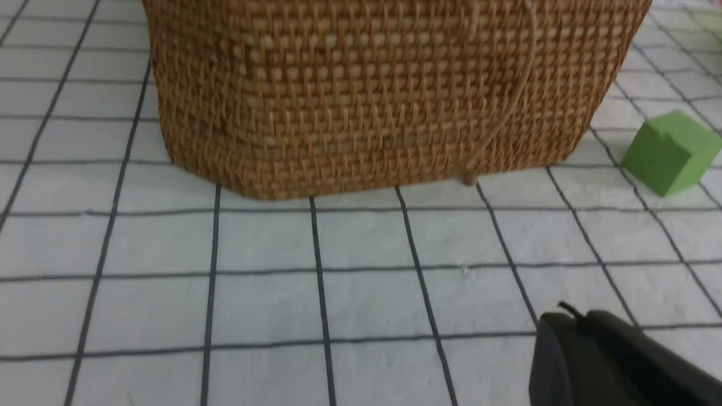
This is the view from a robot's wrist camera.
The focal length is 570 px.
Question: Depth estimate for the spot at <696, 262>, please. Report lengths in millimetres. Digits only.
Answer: 296

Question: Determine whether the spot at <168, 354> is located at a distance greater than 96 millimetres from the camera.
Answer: Yes

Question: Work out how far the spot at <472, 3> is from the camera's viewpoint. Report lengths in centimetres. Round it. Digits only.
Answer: 24

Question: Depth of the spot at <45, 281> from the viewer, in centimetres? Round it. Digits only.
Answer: 23

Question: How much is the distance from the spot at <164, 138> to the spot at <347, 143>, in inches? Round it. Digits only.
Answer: 4

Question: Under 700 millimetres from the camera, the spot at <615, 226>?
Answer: Yes

